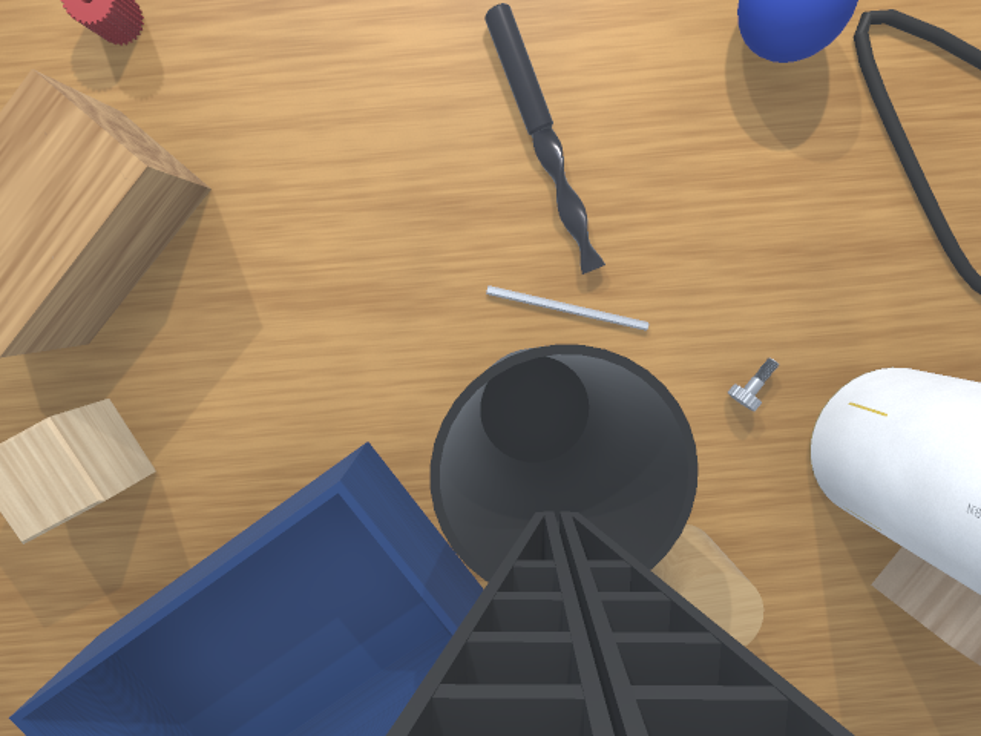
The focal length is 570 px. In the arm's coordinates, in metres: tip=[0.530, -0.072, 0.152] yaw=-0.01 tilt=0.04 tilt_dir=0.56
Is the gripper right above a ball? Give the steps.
Ball: pixel (791, 26)
Where the gripper would land: (508, 382)
Gap right in the image: about 0.106 m
Gap up in the image: about 0.140 m
Image right, in the arm's axes = (cos(yaw), sin(yaw)) = (cos(-0.01), sin(-0.01)) = (1.000, -0.010)
Image up, in the arm's axes = (-sin(yaw), cos(yaw)) = (0.010, 1.000)
Move = gap right * image right + gap up * image up = 0.106 * (1.000, -0.010) + 0.140 * (0.010, 1.000) = (0.107, 0.139) m
New position = tip + move = (0.530, -0.072) + (0.107, 0.139) = (0.637, 0.067) m
Distance to move = sqrt(0.107^2 + 0.139^2) = 0.175 m
Lined up (within 0.02 m)? 0.175 >= 0.02, so no
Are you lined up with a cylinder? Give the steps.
Cylinder: pixel (711, 584)
Where the gripper would land: (508, 382)
Gap right in the image: about 0.081 m
Gap up in the image: about -0.077 m
Image right, in the arm's axes = (cos(yaw), sin(yaw)) = (cos(-0.01), sin(-0.01)) = (1.000, -0.010)
Image up, in the arm's axes = (-sin(yaw), cos(yaw)) = (0.010, 1.000)
Move = gap right * image right + gap up * image up = 0.081 * (1.000, -0.010) + (-0.077) * (0.010, 1.000) = (0.080, -0.078) m
New position = tip + move = (0.530, -0.072) + (0.080, -0.078) = (0.610, -0.150) m
Distance to move = sqrt(0.080^2 + (-0.078)^2) = 0.112 m
Lined up (within 0.02 m)? 0.112 >= 0.02, so no
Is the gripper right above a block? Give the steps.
Block: pixel (78, 213)
Where the gripper would land: (508, 382)
Gap right in the image: about -0.157 m
Gap up in the image: about 0.071 m
Image right, in the arm's axes = (cos(yaw), sin(yaw)) = (cos(-0.01), sin(-0.01)) = (1.000, -0.010)
Image up, in the arm's axes = (-sin(yaw), cos(yaw)) = (0.010, 1.000)
Move = gap right * image right + gap up * image up = -0.157 * (1.000, -0.010) + 0.071 * (0.010, 1.000) = (-0.156, 0.073) m
New position = tip + move = (0.530, -0.072) + (-0.156, 0.073) = (0.374, 0.001) m
Distance to move = sqrt((-0.156)^2 + 0.073^2) = 0.172 m
Lined up (within 0.02 m)? 0.172 >= 0.02, so no
